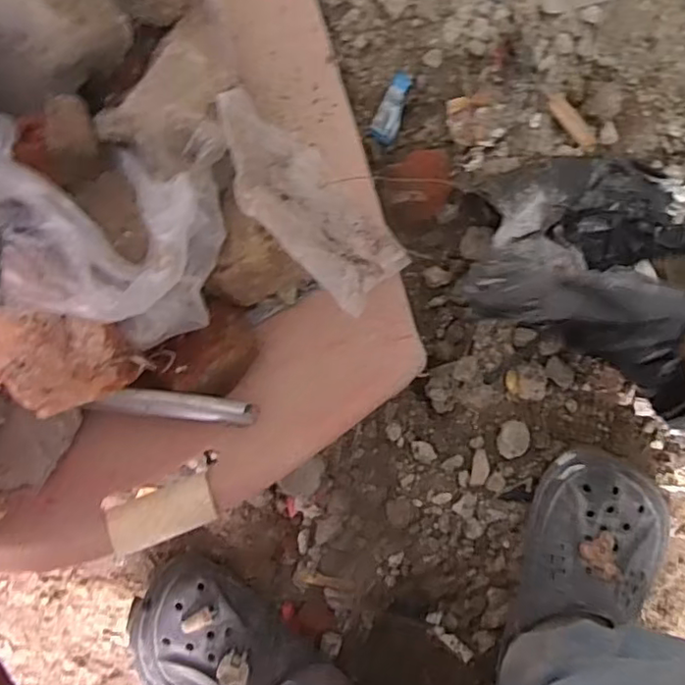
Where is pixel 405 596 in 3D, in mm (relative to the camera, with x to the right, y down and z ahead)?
(56, 225, 546)

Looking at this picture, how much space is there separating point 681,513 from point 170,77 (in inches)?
21.16

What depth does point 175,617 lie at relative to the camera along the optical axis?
49.4cm

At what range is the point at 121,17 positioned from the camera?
0.361m

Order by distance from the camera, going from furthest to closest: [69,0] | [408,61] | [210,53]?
[408,61]
[210,53]
[69,0]

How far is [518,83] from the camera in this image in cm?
46.1

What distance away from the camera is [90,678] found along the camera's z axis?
577 mm

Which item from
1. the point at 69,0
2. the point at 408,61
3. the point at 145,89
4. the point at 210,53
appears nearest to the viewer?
the point at 69,0

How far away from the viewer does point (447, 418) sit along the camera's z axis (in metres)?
0.514

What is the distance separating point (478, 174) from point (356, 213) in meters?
0.111

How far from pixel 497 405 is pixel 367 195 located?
8.23 inches

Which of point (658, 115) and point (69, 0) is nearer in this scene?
point (69, 0)

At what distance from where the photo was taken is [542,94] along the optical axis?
0.469 metres

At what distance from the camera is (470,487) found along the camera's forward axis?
20.64 inches

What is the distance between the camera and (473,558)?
538mm

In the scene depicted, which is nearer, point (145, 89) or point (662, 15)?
point (145, 89)

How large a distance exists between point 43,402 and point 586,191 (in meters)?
0.420

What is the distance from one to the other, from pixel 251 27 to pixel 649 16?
0.301m

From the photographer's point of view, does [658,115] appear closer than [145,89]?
No

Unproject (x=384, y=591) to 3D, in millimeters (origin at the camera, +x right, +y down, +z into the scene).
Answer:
(37, 221, 547)

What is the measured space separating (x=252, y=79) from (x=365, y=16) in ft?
0.318

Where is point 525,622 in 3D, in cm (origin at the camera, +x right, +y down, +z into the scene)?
(14.8, 22.6, 49.6)

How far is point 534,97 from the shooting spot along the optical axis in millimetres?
472
